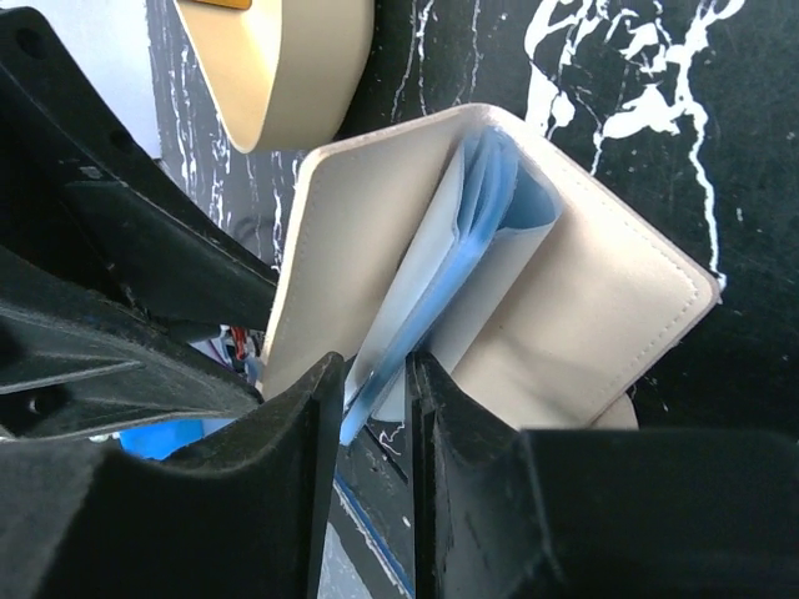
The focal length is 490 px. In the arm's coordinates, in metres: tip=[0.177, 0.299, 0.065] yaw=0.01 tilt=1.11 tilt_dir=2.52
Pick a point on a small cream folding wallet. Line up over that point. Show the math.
Small cream folding wallet: at (569, 300)
Spot straight below the gripper: (376, 358)
Gap right in the picture ~ 0.037 m
Gap up in the picture ~ 0.022 m
Picture right, in the arm's axes = (cos(yaw), sin(yaw)) = (cos(0.01), sin(0.01)) = (1.000, 0.010)
Picture up, in the arm's axes = (-sin(yaw), cos(yaw)) = (-0.010, 1.000)
Move = gap right * picture right + gap up * picture up = 0.037 * (1.000, 0.010) + 0.022 * (-0.010, 1.000) = (0.037, 0.022) m
Target = tip + move = (0.177, 0.299) + (0.037, 0.022) = (0.214, 0.321) m
Length of the move = sqrt(0.037**2 + 0.022**2) = 0.043 m
Already lined up (within 0.02 m)? 0.043 >= 0.02, so no
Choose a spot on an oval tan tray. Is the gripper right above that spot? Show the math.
Oval tan tray: at (281, 63)
Spot straight below the gripper: (376, 358)
Gap right in the picture ~ -0.068 m
Gap up in the picture ~ 0.090 m
Picture right, in the arm's axes = (cos(yaw), sin(yaw)) = (cos(0.01), sin(0.01)) = (1.000, 0.010)
Picture up, in the arm's axes = (-sin(yaw), cos(yaw)) = (-0.010, 1.000)
Move = gap right * picture right + gap up * picture up = -0.068 * (1.000, 0.010) + 0.090 * (-0.010, 1.000) = (-0.069, 0.089) m
Target = tip + move = (0.177, 0.299) + (-0.069, 0.089) = (0.108, 0.388) m
Length of the move = sqrt((-0.069)**2 + 0.089**2) = 0.113 m
Lined up (within 0.02 m)? 0.113 >= 0.02, so no
